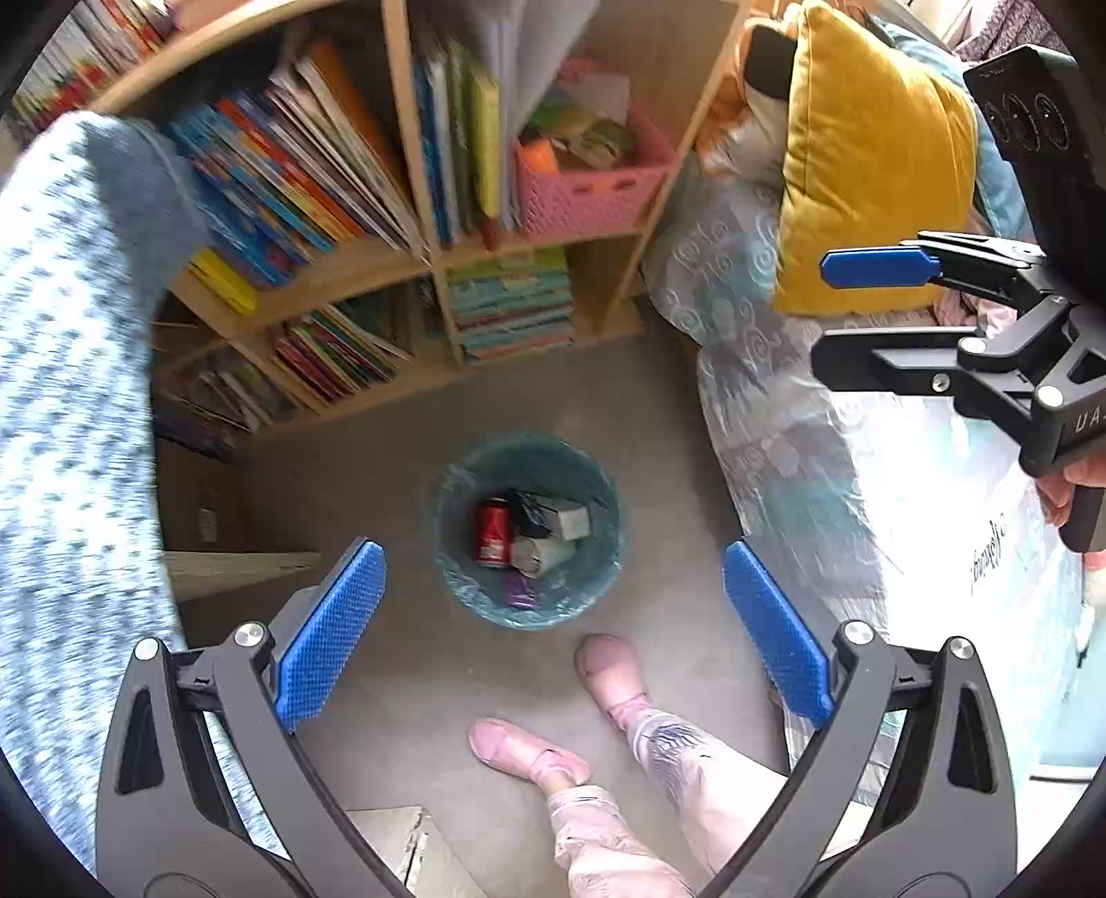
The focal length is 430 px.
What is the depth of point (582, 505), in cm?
65.1
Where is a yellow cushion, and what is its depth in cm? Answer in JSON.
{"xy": [871, 159], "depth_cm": 27.3}
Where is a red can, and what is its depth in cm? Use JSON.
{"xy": [493, 531], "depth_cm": 68.4}
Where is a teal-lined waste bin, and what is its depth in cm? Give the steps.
Pixel: (449, 552)
Edges: (527, 433), (527, 631)
Size in pixels = 631 - 433 = 198 px
Real size ≈ 25.1 cm
Depth = focal length * real size / size in pixels = 430 * 25.1 / 198 = 54.5 cm
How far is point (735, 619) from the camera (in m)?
0.78
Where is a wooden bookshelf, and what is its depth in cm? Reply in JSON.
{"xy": [428, 255], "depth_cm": 45.8}
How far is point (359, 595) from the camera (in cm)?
9.1
